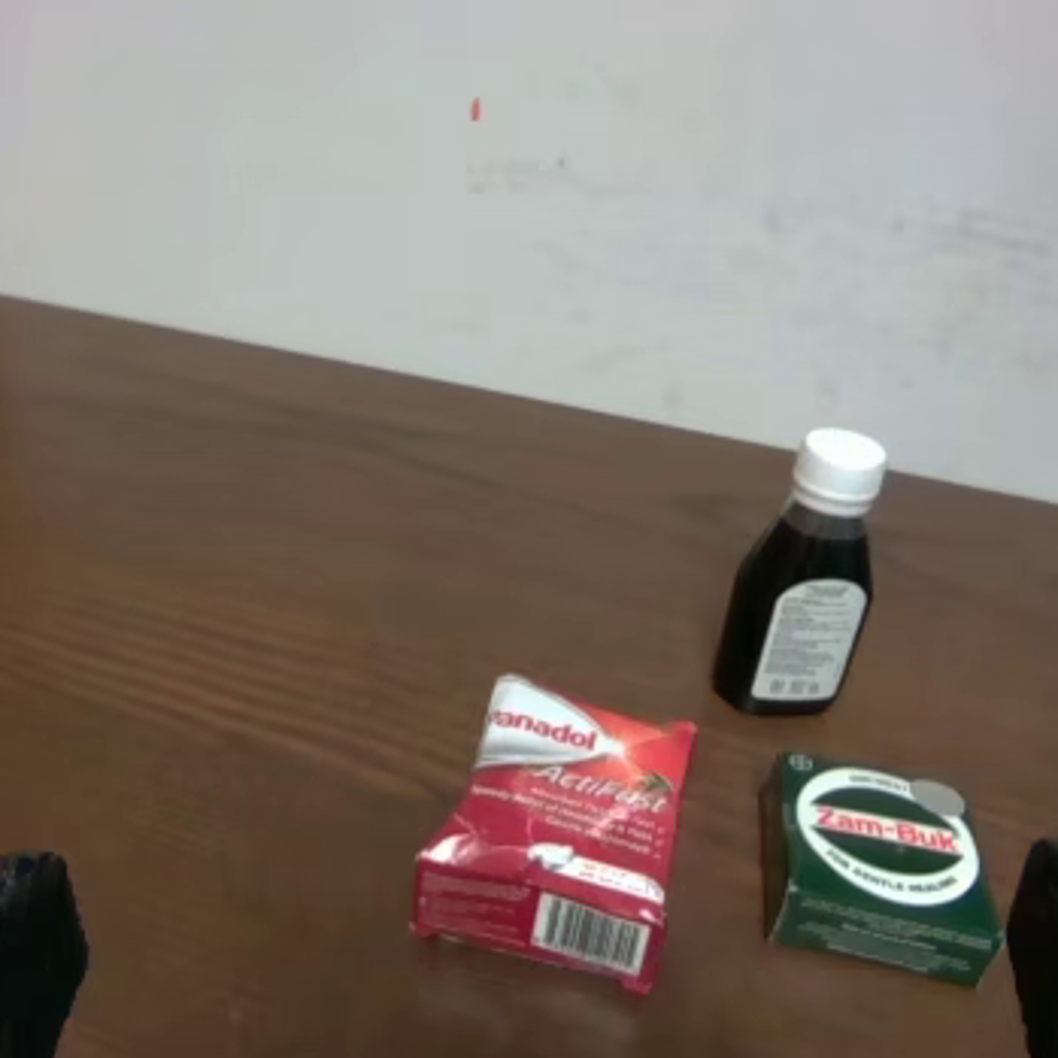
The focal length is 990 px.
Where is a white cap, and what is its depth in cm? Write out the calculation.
Position in the image: (841, 459)
Opposite edges: (828, 514), (849, 432)
Size in the image = sqrt((849 - 828)**2 + (514 - 432)**2) = 85 px
Actual size ~ 3.0 cm
Depth = focal length * actual size / size in the image = 990 * 3.0 / 85 = 34.9 cm
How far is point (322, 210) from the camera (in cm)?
60.9
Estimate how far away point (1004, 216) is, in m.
0.514
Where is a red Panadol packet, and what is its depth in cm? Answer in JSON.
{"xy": [547, 859], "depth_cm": 26.7}
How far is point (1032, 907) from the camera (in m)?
0.082
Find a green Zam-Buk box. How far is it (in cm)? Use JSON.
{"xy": [874, 877], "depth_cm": 28.7}
